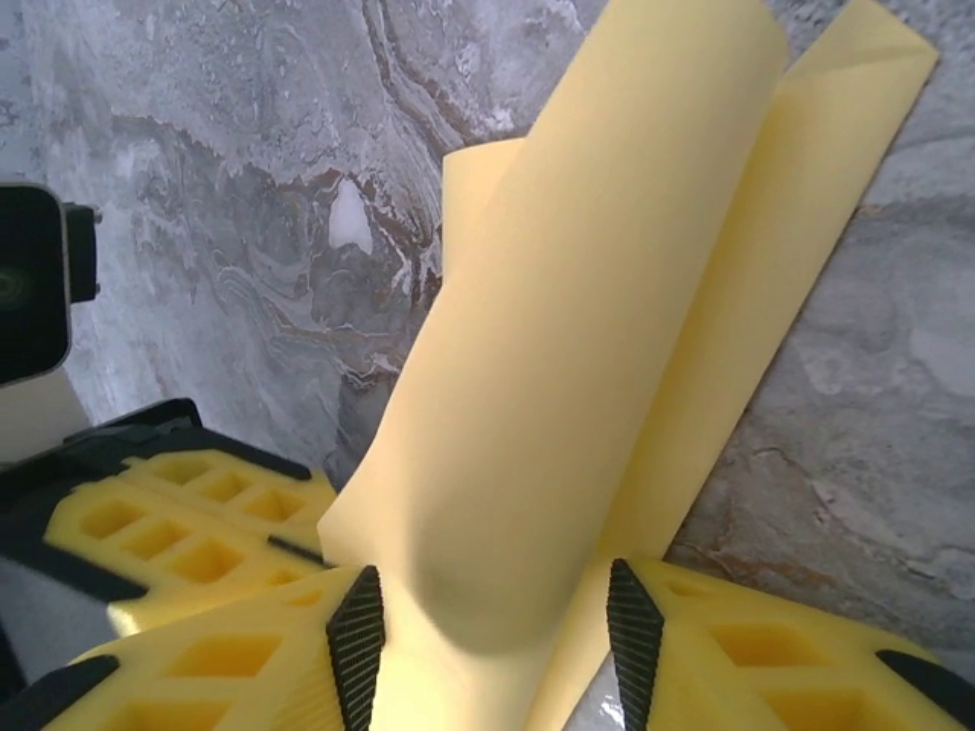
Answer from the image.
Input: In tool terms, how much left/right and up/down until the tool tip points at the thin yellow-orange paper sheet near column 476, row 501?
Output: 0.3 cm to the left, then 1.8 cm up.
